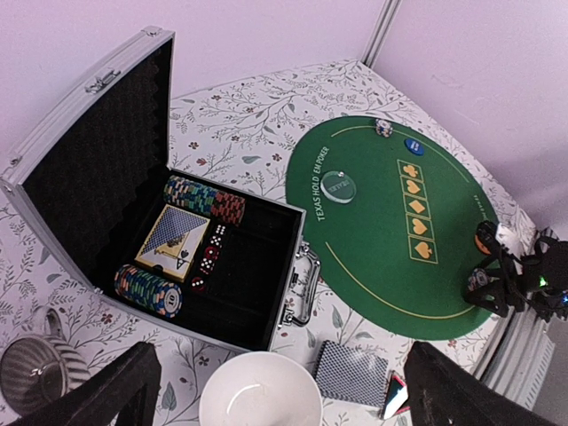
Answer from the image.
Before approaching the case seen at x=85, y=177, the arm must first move 16.7 cm to the left and 1.7 cm up.
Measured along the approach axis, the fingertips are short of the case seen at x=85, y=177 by 14.6 cm.
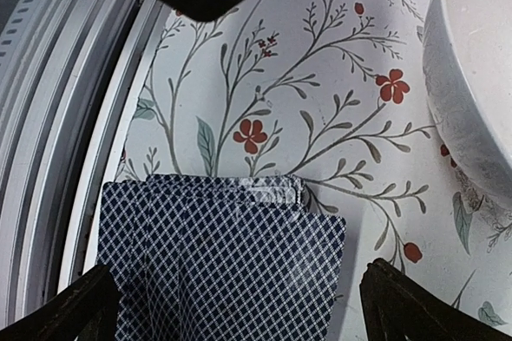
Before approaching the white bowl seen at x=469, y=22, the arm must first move 11.1 cm to the right and 9.0 cm up.
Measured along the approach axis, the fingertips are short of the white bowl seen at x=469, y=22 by 5.5 cm.
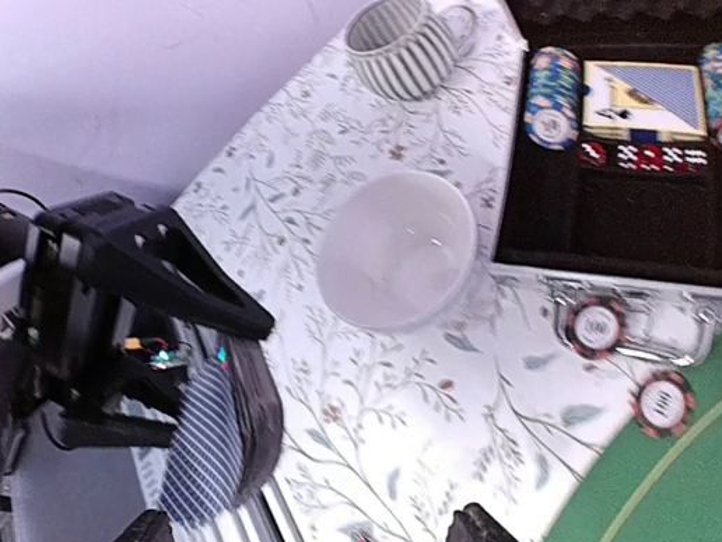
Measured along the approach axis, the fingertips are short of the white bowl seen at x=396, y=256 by 27.0 cm.
